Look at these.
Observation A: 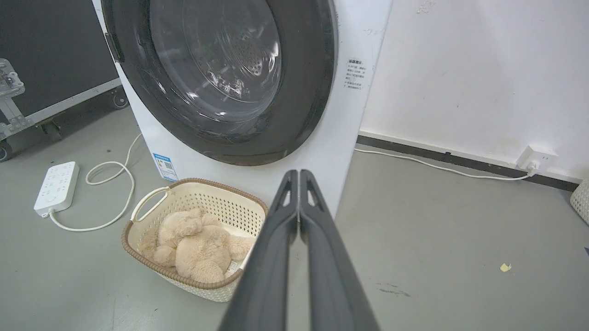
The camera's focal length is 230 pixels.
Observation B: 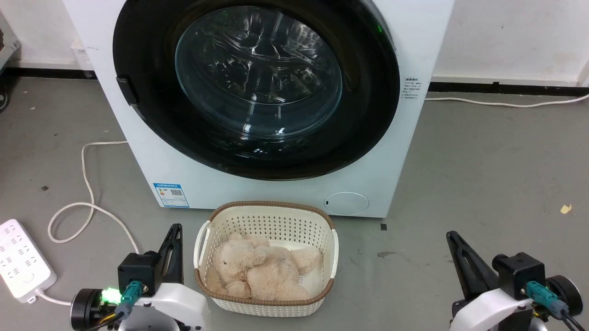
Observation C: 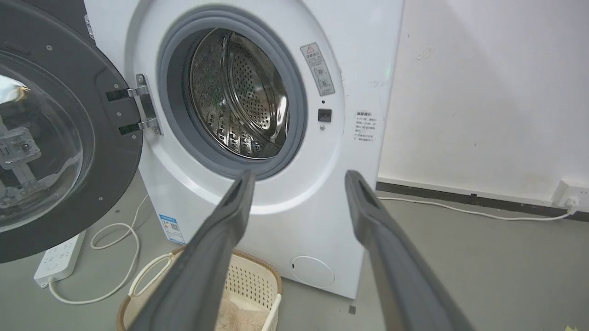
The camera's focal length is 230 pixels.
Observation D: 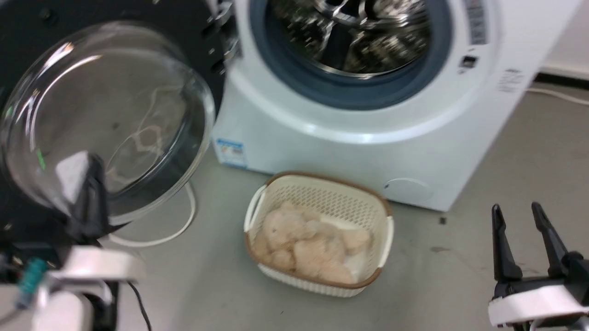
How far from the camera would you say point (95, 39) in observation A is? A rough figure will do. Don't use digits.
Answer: Thirty-nine inches.
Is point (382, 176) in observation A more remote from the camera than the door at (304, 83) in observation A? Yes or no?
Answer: Yes.
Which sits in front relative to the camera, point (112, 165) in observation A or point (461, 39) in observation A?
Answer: Point (461, 39) in observation A.
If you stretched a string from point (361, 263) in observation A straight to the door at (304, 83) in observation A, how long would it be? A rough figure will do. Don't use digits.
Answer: Twenty inches.
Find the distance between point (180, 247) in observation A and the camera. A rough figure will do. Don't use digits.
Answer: Twenty inches.
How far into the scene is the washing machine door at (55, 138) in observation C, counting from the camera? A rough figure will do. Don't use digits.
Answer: Sixteen inches.
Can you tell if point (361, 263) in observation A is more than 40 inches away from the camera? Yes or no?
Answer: No.
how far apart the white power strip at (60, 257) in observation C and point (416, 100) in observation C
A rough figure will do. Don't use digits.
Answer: Fifty-one inches.
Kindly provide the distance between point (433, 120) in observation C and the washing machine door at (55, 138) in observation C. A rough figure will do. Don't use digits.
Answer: Forty inches.
